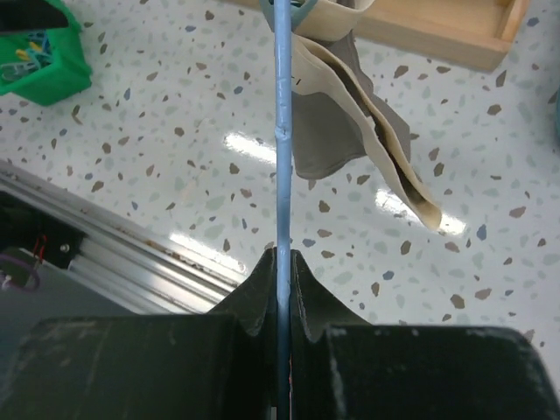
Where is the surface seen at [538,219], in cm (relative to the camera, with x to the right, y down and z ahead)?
(33.7, 0.5, 45.6)

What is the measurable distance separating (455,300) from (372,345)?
49.8cm

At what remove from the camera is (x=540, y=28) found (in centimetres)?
47.6

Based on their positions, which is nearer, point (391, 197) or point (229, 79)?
point (391, 197)

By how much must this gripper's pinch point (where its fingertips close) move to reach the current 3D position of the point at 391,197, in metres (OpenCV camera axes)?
(0.151, -0.044, 0.344)

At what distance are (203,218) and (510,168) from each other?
45.0cm

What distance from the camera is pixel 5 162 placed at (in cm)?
62.4

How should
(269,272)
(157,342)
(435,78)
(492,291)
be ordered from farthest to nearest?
(435,78) → (492,291) → (269,272) → (157,342)

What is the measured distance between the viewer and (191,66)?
57.0 centimetres

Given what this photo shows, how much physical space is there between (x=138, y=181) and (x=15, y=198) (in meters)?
0.242

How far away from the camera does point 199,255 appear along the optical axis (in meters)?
0.539

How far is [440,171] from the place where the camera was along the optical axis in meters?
0.484

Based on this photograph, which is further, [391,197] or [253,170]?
[253,170]

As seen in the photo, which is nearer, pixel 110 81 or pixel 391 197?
pixel 391 197

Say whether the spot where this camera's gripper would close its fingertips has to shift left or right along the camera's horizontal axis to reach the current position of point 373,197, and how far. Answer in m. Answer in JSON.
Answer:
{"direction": "right", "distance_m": 0.126}

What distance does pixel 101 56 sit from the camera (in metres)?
0.605

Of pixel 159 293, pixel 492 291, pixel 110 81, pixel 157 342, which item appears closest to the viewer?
pixel 157 342

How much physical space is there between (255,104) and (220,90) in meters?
0.065

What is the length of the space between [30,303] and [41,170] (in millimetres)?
233

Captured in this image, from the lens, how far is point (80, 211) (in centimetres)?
58.6

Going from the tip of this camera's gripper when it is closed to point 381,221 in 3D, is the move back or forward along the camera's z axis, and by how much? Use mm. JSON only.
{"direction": "forward", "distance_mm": 343}

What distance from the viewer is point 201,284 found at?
1.748 feet

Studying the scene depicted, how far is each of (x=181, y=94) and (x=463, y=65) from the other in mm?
435

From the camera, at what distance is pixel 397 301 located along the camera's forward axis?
0.479 meters

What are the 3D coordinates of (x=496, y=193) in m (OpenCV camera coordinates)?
(0.288, -0.030, 0.468)

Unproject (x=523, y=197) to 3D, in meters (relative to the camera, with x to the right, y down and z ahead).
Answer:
(0.321, -0.025, 0.461)

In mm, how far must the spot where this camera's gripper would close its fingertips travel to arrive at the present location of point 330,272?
362
